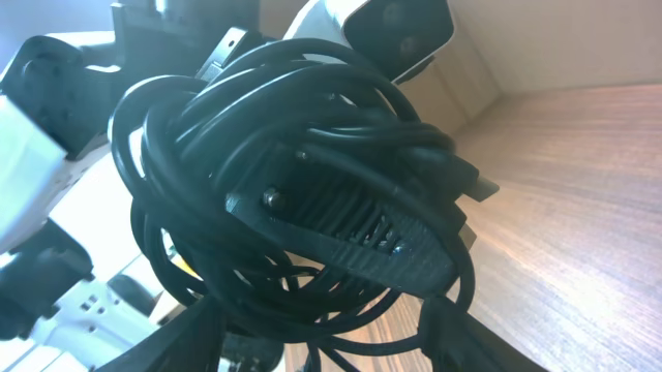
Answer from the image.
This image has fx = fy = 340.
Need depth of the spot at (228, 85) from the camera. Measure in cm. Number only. 8.7
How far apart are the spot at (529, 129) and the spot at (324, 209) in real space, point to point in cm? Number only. 72.9
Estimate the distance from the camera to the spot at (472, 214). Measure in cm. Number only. 59.7
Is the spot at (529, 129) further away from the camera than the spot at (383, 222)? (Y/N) Y
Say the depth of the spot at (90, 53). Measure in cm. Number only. 17.8
